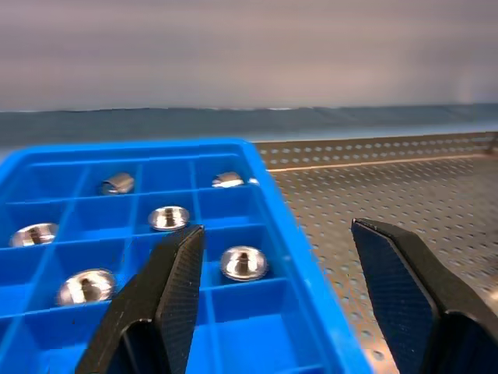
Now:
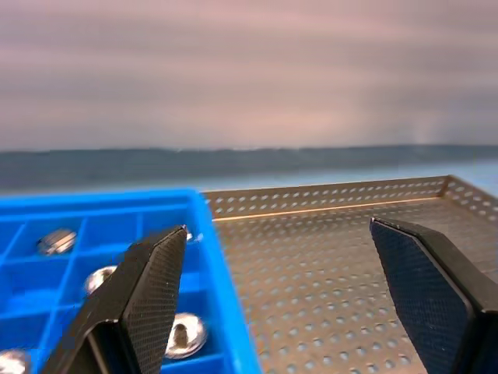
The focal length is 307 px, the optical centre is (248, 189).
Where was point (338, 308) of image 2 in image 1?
hidden
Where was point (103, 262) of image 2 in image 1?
[165, 202]
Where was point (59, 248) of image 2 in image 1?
[121, 190]
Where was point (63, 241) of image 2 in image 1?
[124, 184]
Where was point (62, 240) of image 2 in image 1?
[123, 182]
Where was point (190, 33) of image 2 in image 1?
out of view
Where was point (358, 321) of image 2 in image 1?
hidden
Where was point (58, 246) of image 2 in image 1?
[120, 188]
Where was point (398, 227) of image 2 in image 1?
on the gripper
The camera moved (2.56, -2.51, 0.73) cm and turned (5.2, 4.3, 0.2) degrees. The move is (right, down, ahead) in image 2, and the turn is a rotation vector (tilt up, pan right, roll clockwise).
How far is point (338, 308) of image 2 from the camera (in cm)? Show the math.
Same point in image 1: hidden, so can't triangulate
Depth by eye ≈ 28.3 cm
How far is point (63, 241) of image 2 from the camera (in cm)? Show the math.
Same point in image 1: (124, 184)
Lens distortion: small
Without the rotation = (124, 184) rotated by (-5.2, -4.3, -0.2) degrees = (96, 213)
Parallax in x = 96 − 63 = 33 px
Pixels from centre = 96 − 248 = -152 px
Depth = (focal length × move right − pixels from centre × move ahead) ÷ parallax = (307 × 2.56 − (-152) × 0.73) ÷ 33 = (785.92 − (-110.96)) ÷ 33 = 896.88 ÷ 33 = 27.2 cm
